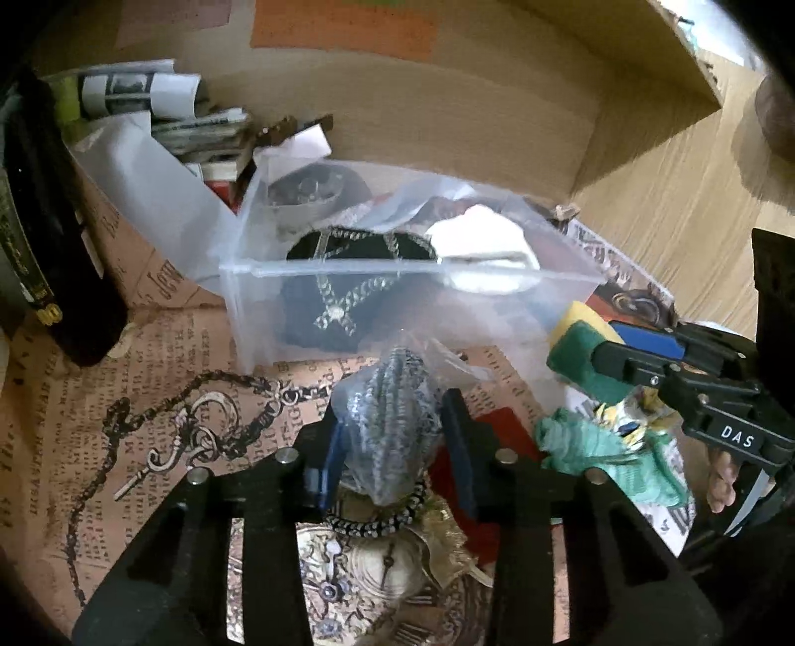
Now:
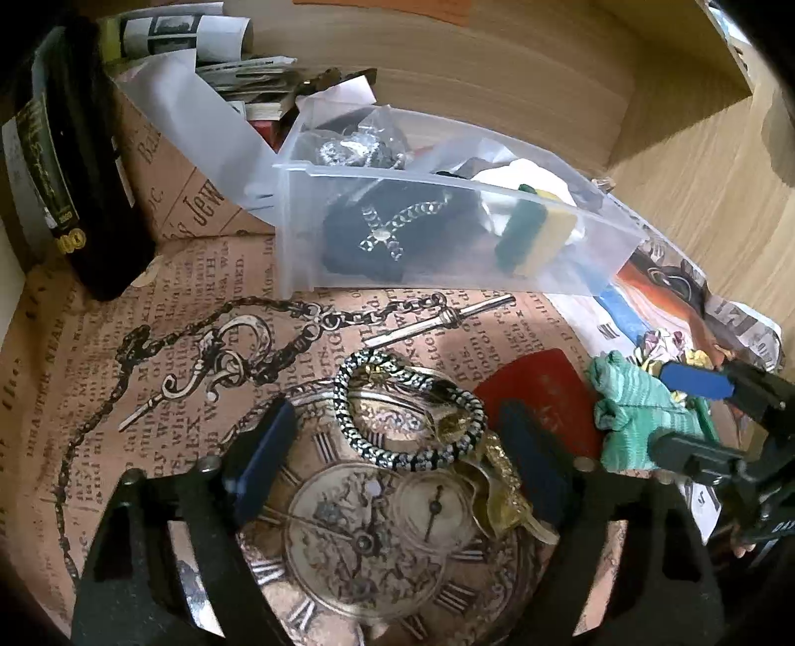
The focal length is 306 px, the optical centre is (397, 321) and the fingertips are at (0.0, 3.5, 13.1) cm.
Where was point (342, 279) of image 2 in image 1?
[299, 353]
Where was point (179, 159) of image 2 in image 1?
[139, 239]
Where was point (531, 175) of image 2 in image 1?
[488, 223]
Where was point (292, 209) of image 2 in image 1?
[243, 300]
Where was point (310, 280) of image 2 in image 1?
[269, 356]
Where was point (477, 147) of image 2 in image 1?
[438, 187]
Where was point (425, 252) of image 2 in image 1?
[379, 318]
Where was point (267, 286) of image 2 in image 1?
[231, 358]
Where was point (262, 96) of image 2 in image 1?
[217, 157]
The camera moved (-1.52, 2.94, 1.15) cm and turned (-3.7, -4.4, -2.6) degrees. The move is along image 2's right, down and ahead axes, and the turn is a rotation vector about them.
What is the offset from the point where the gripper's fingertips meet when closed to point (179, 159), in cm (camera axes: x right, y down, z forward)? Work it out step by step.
Match in image 1: (139, 239)
Lens distortion: too large to triangulate
Estimated depth ~ 12.8 cm
Right of the camera ~ -13.0 cm
Down from the camera ~ -9.6 cm
From the fingertips = (right, down, depth) - fingertips = (-13.0, -9.6, 12.8) - (0.0, 3.5, 13.1) = (-13.0, -13.1, -0.3) cm
Would closing now pinch that exact spot? no
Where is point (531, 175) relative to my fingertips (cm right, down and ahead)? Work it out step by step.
Match in image 1: (488, 223)
Lens distortion: too large to triangulate
Estimated depth ~ 21.4 cm
Right of the camera ~ 11.1 cm
Down from the camera ~ -12.0 cm
From the fingertips = (right, down, depth) - fingertips = (11.1, -12.0, 21.4) - (0.0, 3.5, 13.1) = (11.1, -15.5, 8.3) cm
Would closing now pinch that exact spot? no
